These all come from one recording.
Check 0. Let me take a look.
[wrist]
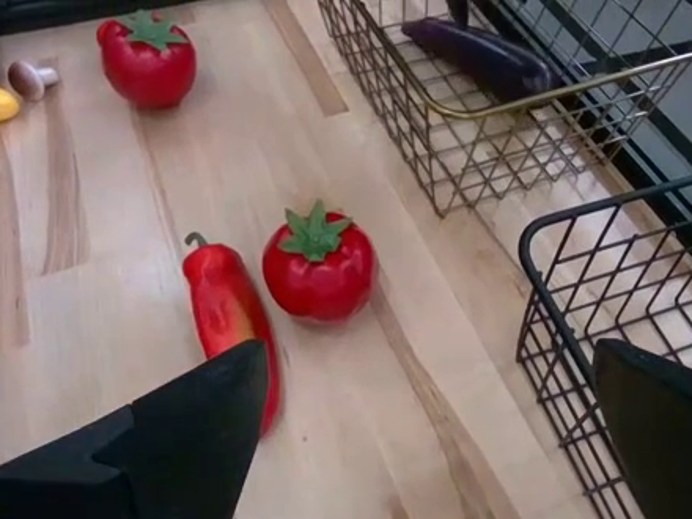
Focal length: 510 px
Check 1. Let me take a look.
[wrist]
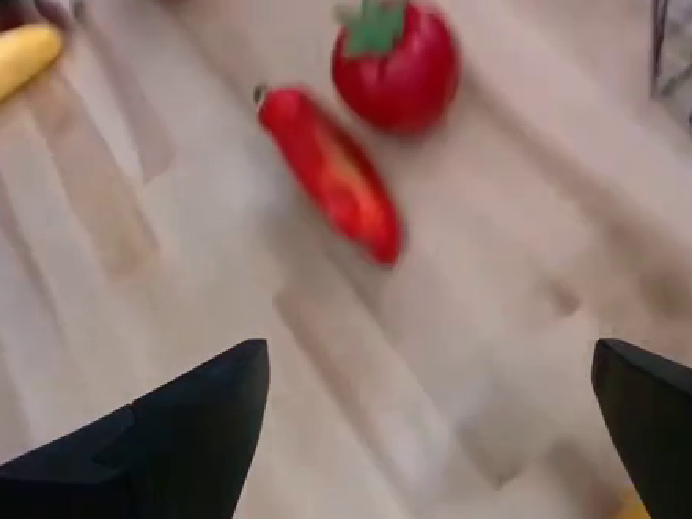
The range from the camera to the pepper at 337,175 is 11 in.
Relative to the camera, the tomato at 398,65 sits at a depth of 10 in.
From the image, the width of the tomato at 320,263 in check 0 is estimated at 3 in.
